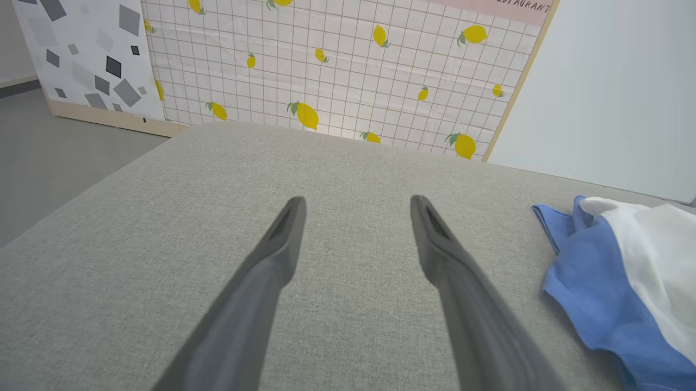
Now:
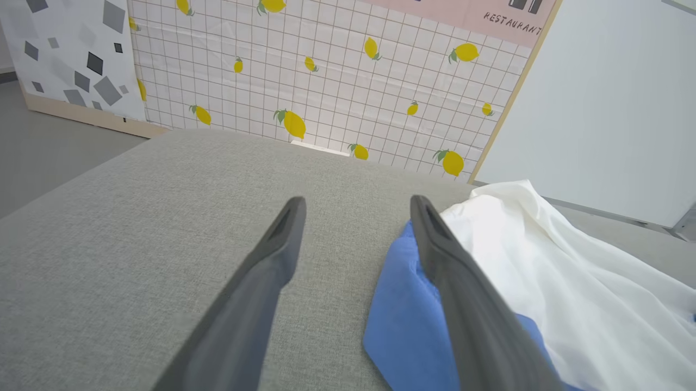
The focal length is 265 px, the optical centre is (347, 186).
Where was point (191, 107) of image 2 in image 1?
[207, 104]
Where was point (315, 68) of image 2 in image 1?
[325, 59]
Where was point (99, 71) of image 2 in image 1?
[118, 74]
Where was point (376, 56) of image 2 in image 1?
[385, 44]
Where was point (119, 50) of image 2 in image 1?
[136, 52]
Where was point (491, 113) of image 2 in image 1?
[502, 94]
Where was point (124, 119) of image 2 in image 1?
[144, 119]
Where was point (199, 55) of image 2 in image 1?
[213, 53]
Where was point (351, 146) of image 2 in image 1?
[363, 135]
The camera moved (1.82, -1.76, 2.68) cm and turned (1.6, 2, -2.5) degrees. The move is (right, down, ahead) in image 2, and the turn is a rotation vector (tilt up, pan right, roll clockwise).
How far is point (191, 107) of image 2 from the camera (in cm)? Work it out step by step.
Match in image 1: (207, 104)
Lens distortion: small
With the camera's turn undone = (207, 104) rotated by (-1.6, -2, 2.5) degrees = (200, 104)
Shift in x = 200 - 191 = 9 px, too small to triangulate
Depth ≈ 94.5 cm
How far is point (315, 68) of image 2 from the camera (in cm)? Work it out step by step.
Match in image 1: (325, 59)
Lens distortion: small
With the camera's turn undone = (325, 59) rotated by (-1.6, -2, 2.5) degrees = (321, 67)
Shift in x = 321 - 315 = 6 px, too small to triangulate
Depth ≈ 84.4 cm
